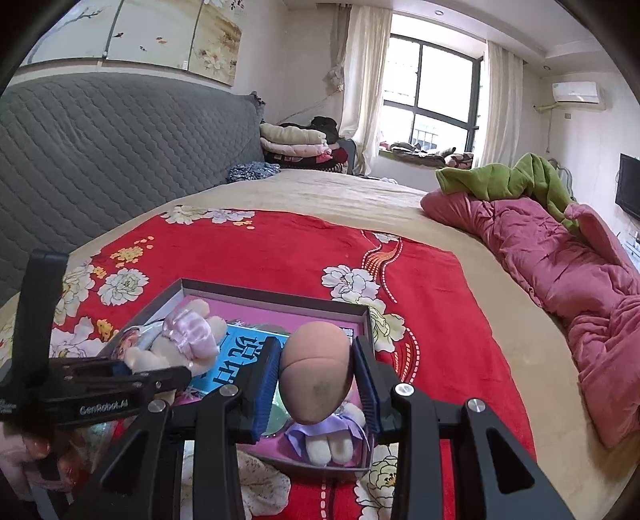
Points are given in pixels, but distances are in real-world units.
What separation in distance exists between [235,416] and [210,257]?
44.4 cm

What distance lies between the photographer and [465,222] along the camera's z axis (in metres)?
0.802

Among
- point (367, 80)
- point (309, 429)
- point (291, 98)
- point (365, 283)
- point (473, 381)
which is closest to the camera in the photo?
point (309, 429)

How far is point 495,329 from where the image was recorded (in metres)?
0.357

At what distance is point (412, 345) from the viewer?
305mm

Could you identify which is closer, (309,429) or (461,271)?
(309,429)

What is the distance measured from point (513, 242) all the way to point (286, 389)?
32.03 inches

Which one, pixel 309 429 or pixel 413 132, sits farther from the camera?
pixel 413 132

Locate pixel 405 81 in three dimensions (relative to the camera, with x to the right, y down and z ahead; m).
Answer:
(1.216, -2.736, 2.402)

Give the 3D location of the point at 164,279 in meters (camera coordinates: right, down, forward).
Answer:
(-0.276, -0.002, 0.382)

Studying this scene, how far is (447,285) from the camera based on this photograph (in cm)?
44.7

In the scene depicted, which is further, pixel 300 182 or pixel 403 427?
pixel 300 182

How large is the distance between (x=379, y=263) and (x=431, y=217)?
2.028ft

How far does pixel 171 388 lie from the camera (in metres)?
0.155

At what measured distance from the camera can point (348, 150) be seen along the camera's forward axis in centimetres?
226.8

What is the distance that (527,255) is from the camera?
525 mm

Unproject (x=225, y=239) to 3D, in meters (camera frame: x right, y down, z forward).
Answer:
(-0.209, -0.092, 0.522)

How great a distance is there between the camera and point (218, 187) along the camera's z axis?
1038 mm

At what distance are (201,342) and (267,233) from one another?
1.313 feet

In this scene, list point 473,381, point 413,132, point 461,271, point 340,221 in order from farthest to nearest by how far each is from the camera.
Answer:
point 413,132 > point 340,221 > point 461,271 > point 473,381

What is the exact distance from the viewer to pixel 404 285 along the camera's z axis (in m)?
0.434

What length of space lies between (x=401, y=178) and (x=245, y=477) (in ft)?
9.545

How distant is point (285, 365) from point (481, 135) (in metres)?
3.383
